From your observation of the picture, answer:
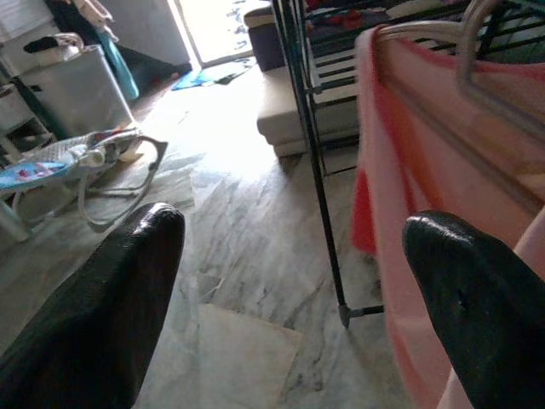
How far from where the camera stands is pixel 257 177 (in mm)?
1456

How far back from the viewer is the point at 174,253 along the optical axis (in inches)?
3.67

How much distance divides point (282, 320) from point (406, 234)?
2.865 feet

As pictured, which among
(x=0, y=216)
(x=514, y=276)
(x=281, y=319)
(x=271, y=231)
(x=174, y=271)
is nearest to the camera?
(x=514, y=276)

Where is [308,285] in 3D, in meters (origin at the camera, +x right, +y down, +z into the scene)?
(0.090, 0.231, 0.981)

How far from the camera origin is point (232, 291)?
3.386ft

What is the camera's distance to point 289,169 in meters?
1.438

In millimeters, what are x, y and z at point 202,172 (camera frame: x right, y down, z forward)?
(-341, -140, 1605)

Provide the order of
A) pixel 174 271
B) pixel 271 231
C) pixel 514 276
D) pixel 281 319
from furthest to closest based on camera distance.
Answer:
pixel 271 231
pixel 281 319
pixel 174 271
pixel 514 276

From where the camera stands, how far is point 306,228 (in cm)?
115.5

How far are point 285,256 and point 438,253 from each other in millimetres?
1013

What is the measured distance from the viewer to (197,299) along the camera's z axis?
104.3 cm

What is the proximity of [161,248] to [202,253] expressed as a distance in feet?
3.756

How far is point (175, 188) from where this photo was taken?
5.117ft

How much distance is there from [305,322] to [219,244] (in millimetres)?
442

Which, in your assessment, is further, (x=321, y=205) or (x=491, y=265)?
(x=321, y=205)

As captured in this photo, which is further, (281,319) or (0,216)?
(0,216)

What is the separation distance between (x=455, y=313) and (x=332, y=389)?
0.794 m

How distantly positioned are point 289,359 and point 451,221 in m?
0.840

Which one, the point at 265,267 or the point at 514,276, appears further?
the point at 265,267

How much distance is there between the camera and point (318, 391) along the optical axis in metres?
0.770

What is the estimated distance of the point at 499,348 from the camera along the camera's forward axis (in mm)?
63

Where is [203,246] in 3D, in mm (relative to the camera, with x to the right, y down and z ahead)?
(-253, 153, 1219)
